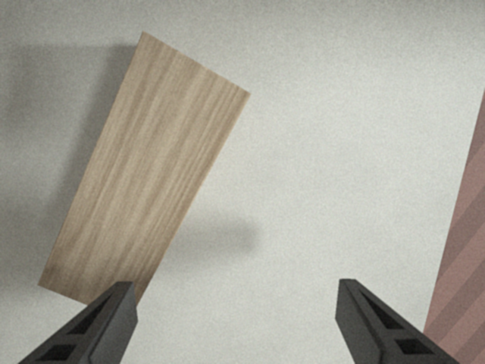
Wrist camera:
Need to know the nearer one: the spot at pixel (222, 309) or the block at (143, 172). block at (143, 172)
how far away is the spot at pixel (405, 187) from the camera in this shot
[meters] 0.115
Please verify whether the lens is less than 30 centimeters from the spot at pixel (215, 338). Yes
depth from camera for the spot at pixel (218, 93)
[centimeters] 7.9
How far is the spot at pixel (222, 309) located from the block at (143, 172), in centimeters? 7.8
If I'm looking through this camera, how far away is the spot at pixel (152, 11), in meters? 0.095
